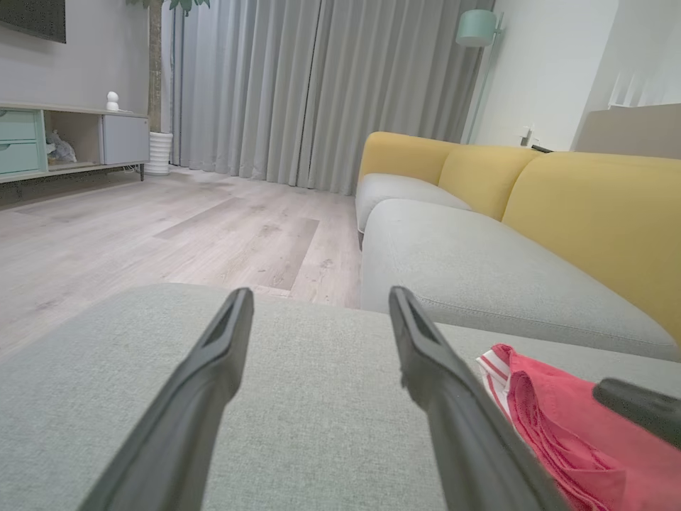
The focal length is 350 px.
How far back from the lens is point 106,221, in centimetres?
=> Somewhere near 164.9 cm.
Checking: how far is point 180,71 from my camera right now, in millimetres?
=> 3361 mm or so.
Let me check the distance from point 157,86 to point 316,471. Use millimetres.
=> Approximately 3368 mm.
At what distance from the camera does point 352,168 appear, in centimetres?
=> It's roughly 359.8 cm from the lens.
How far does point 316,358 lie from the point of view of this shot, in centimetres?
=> That's 32.3 cm.
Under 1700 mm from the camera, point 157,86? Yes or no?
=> No
